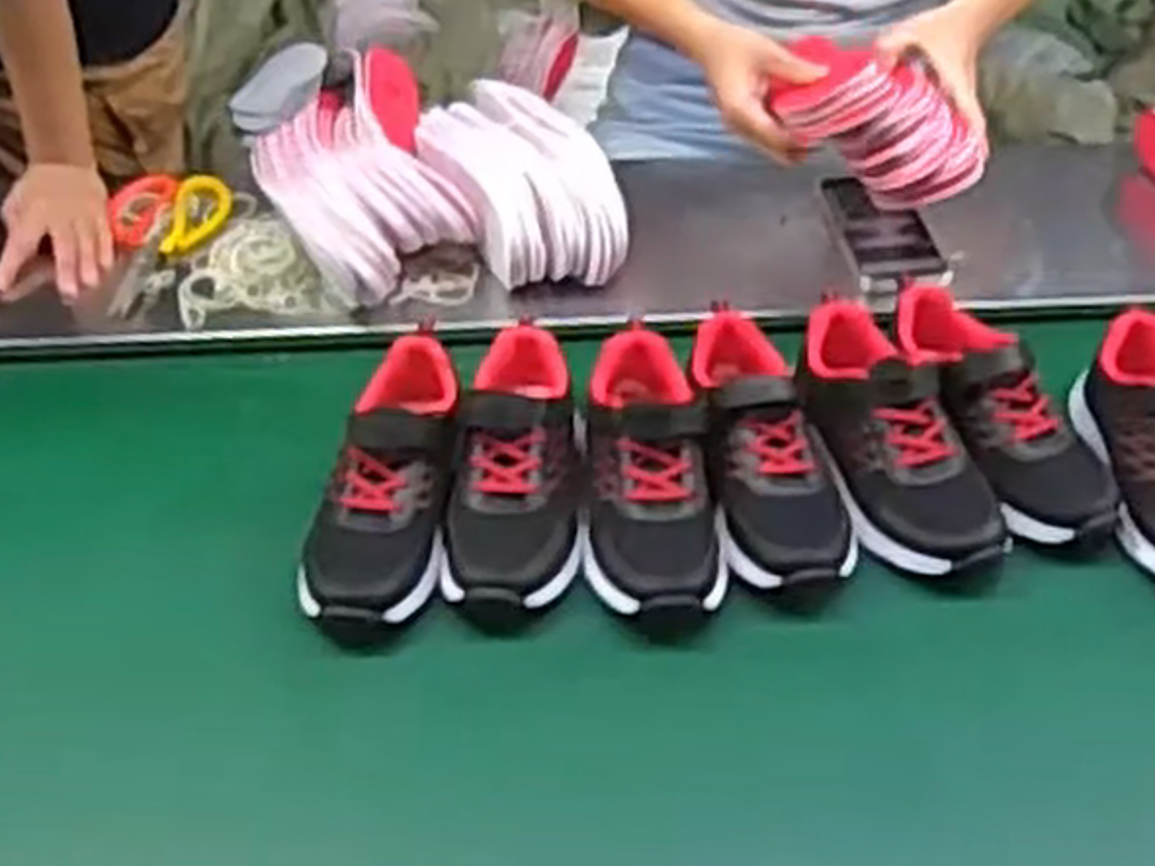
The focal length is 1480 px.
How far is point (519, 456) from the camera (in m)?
0.980
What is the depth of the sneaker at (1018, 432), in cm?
105.0
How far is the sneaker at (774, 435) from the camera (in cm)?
103.0
